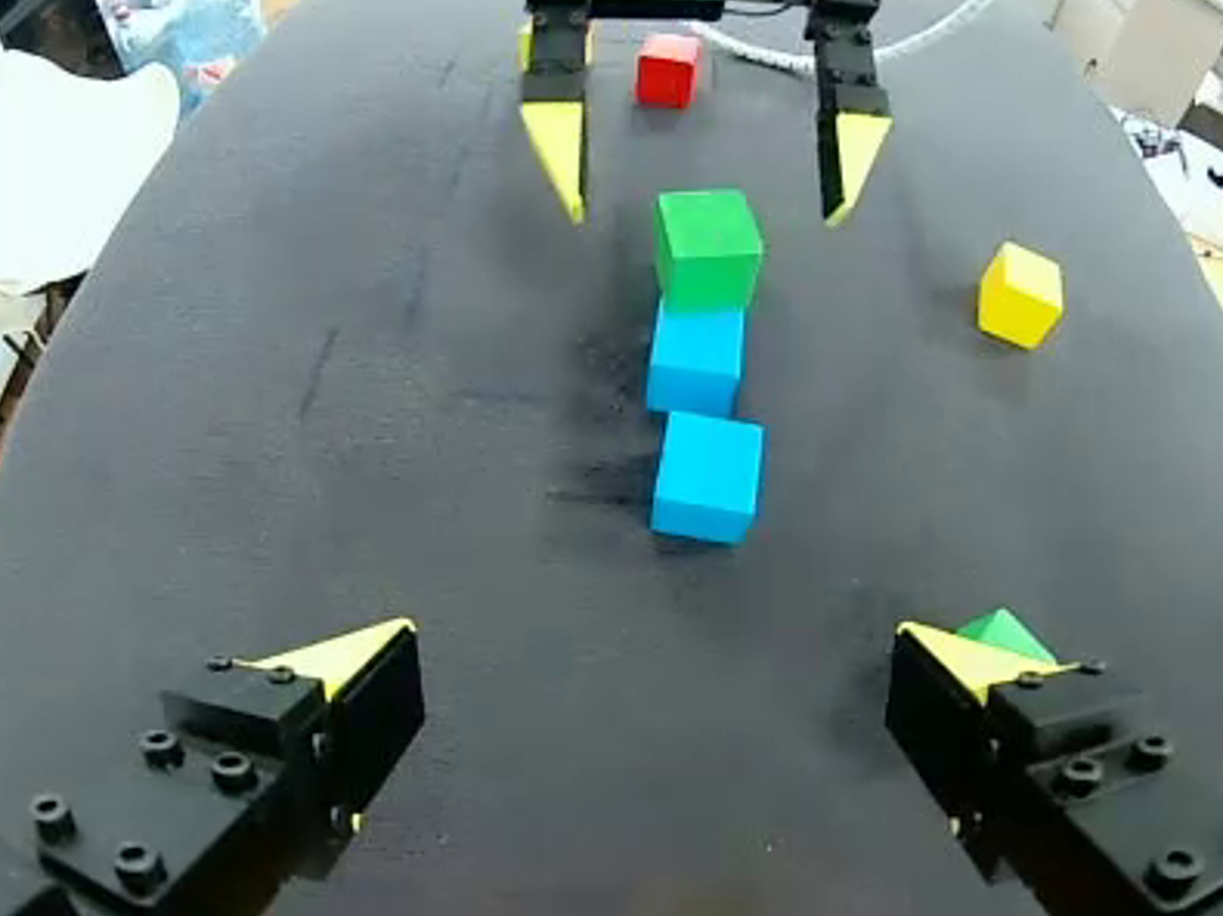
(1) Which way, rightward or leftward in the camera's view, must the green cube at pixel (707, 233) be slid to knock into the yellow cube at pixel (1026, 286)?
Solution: rightward
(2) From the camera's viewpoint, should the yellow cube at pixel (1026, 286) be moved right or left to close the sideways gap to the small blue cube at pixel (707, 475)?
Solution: left
